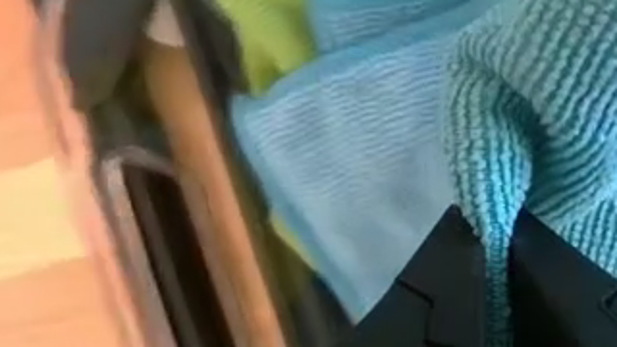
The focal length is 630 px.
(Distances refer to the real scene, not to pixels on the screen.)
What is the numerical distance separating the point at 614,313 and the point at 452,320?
0.018 metres

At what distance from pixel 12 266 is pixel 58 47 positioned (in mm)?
137

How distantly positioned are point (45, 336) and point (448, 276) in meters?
0.286

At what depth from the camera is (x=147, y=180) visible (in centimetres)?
26.0

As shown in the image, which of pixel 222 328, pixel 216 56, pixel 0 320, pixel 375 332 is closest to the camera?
pixel 375 332

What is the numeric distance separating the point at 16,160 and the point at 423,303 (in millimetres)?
277

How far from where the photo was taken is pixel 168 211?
0.263 meters

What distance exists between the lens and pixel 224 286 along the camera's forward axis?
0.268 metres

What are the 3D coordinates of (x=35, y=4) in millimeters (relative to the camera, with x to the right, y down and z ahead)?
(-101, -64, 256)

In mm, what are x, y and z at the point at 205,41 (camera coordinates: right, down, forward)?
(-36, -48, 235)

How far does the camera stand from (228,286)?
0.268 m

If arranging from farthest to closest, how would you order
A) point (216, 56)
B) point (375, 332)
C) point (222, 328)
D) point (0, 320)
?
point (0, 320) > point (222, 328) > point (216, 56) > point (375, 332)

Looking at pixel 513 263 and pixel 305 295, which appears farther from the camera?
pixel 305 295

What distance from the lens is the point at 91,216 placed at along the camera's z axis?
0.297 m

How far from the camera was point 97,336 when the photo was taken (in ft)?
1.010

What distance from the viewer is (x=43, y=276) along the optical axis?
315 millimetres

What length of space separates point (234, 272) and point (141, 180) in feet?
0.169

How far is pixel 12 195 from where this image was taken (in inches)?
12.31

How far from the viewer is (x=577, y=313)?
6.4 cm

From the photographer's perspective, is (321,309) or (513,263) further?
(321,309)

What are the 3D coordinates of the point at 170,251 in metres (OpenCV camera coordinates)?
(-0.052, 0.030, 0.261)

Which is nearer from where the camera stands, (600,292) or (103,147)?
(600,292)

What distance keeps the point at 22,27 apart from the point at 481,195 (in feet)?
0.834
